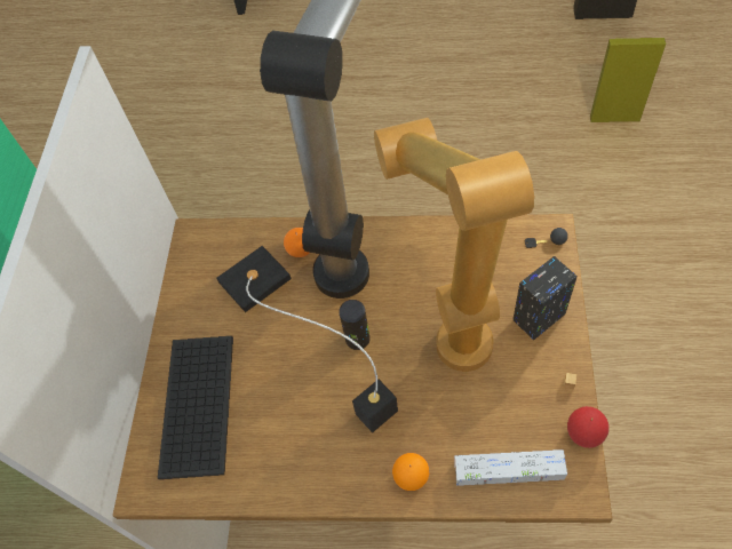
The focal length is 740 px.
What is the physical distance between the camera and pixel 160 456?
58.30 inches

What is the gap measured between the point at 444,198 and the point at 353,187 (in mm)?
356

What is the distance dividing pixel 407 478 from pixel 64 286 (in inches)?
27.27

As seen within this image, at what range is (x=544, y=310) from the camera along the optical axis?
1.461 metres

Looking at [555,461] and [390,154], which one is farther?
[555,461]

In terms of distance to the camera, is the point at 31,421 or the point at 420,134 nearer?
the point at 31,421

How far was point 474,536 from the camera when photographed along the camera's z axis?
216.6 centimetres

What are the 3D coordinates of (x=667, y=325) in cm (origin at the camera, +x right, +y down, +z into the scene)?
(102.2, 17.2, 246.5)

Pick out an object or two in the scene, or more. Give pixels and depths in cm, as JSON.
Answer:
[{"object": "box", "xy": [510, 467], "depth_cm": 138.5}, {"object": "can", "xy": [355, 324], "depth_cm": 147.7}, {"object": "keyboard", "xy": [197, 408], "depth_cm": 152.4}]

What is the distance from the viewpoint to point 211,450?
4.853 feet

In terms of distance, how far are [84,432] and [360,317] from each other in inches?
21.42

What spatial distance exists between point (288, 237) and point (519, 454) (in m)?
0.692

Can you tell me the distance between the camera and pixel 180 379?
5.138ft

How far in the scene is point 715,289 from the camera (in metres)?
2.520

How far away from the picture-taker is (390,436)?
147.6 cm

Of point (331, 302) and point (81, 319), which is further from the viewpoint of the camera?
point (331, 302)

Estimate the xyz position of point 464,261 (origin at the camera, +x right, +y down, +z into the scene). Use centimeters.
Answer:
(15.8, -2.1, 117.7)

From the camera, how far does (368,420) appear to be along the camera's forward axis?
4.671 feet
